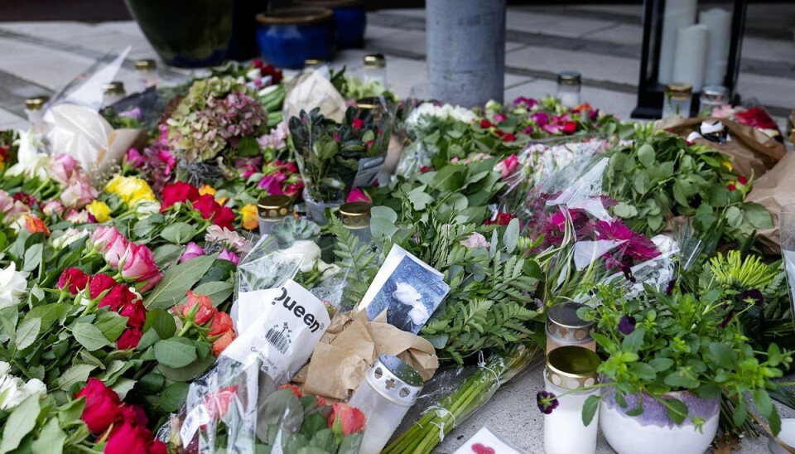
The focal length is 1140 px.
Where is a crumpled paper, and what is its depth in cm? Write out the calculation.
Location: (359, 354)
Opposite edges: (295, 377), (424, 339)
Size in pixels = sqrt((424 - 295)^2 + (377 - 339)^2) = 134 px
True size ≈ 18.8 cm
Distance from the camera = focal length * true size / size in pixels = 1140 * 18.8 / 134 = 159.9 cm
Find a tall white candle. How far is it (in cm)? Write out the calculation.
Location: (716, 44)
Opposite edges: (715, 84), (717, 8)
Size in pixels = sqrt((717 - 715)^2 + (84 - 8)^2) = 76 px
True size ≈ 18.7 cm
Distance from the camera = focal length * true size / size in pixels = 1140 * 18.7 / 76 = 280.5 cm
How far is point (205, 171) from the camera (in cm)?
212.2
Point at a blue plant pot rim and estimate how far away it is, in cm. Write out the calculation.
Location: (295, 16)
Opposite edges: (257, 18), (333, 14)
Size in pixels = sqrt((333 - 257)^2 + (18 - 14)^2) = 76 px
True size ≈ 23.2 cm
Distance from the camera = focal length * true size / size in pixels = 1140 * 23.2 / 76 = 348.0 cm
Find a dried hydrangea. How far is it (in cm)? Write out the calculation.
Location: (214, 118)
Opposite edges: (171, 142), (252, 97)
Size in pixels = sqrt((252 - 171)^2 + (142 - 97)^2) = 93 px
True size ≈ 17.3 cm
Distance from the camera = focal length * true size / size in pixels = 1140 * 17.3 / 93 = 212.1 cm
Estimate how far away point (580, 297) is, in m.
1.642
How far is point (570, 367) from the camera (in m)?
1.538
